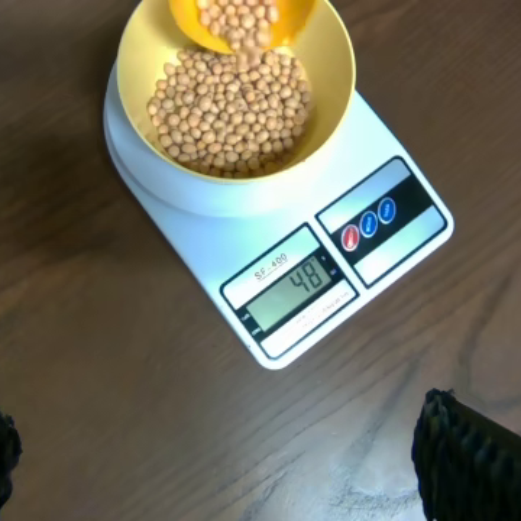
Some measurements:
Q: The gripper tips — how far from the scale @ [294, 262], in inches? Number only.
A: 7.7
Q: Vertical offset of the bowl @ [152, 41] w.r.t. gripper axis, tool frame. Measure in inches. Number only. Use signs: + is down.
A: -2.7
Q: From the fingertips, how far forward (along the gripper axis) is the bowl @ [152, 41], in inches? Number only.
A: 7.9
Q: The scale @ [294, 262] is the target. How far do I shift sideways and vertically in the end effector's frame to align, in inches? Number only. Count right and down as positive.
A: 1.8, 2.1
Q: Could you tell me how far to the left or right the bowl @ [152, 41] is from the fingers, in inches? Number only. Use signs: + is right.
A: -1.3
